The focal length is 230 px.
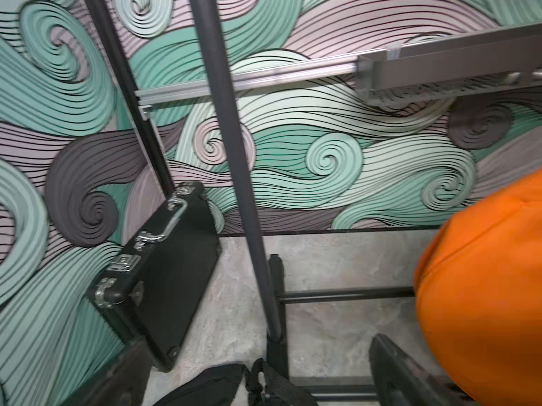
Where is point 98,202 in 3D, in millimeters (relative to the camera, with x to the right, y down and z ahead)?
(-337, -1, 440)

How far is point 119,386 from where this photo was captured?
6.9cm

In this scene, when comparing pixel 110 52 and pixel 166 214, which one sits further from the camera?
pixel 110 52

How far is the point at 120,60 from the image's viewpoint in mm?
489

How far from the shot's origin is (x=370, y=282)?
517mm

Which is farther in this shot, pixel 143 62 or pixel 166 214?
pixel 143 62

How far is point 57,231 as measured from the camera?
359 millimetres

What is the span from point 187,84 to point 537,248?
1.906 feet

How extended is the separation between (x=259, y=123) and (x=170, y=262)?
35.5 centimetres

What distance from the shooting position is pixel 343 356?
0.406 m

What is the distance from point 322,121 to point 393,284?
0.369 metres

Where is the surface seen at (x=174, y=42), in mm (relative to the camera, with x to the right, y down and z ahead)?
(-203, -316, 491)

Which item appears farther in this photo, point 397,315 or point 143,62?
point 143,62

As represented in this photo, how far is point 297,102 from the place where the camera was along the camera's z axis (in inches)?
21.29

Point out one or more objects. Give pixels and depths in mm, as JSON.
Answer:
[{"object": "orange bag", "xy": [508, 304], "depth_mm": 260}]

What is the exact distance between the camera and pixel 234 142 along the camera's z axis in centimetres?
22.6

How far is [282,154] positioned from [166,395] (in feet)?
1.698

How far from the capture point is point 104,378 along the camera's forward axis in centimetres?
6.5
